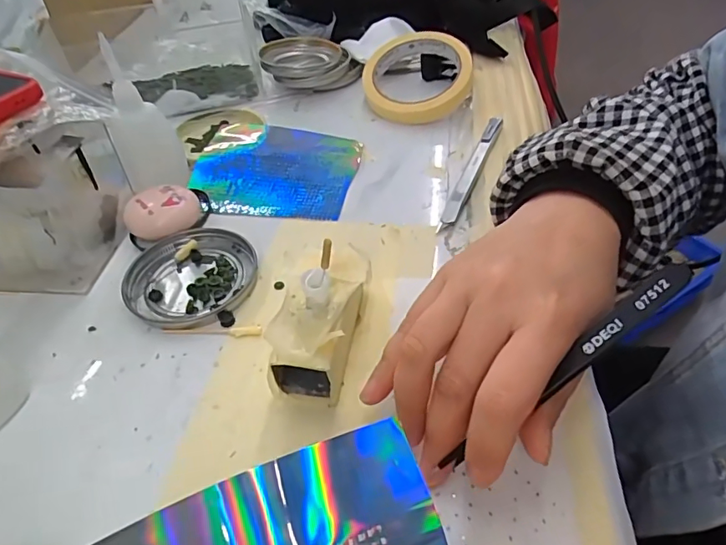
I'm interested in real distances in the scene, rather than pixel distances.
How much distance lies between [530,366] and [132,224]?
1.002 feet

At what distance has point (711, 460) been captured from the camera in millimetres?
243

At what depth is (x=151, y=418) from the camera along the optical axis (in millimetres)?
252

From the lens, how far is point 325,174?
0.39m

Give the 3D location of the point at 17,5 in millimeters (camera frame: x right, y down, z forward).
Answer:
(-294, -227, 432)

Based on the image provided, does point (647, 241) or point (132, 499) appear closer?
point (132, 499)

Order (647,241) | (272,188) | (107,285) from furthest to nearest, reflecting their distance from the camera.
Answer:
(272,188)
(107,285)
(647,241)

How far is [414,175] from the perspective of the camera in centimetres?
38.7

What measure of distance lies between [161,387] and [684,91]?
37.7 centimetres

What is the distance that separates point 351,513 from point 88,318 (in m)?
0.23

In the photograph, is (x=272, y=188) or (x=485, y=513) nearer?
(x=485, y=513)

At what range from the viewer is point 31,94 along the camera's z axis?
0.34 metres

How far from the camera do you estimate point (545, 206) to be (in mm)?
249

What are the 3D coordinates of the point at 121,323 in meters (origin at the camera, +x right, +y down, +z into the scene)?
(-0.142, 0.030, 0.296)

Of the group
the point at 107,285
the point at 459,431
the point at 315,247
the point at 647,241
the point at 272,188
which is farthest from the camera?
the point at 272,188

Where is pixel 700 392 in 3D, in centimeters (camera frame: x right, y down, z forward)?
(17.7, 6.3, 25.6)

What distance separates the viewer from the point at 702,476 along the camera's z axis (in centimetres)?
24.6

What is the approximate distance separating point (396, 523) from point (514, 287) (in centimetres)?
9.8

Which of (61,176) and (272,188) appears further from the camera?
(272,188)

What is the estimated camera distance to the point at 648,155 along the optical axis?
26.0cm

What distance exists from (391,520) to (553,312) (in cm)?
9.8

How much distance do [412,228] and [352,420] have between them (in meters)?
0.15

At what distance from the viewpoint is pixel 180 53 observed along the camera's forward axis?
58.1 cm
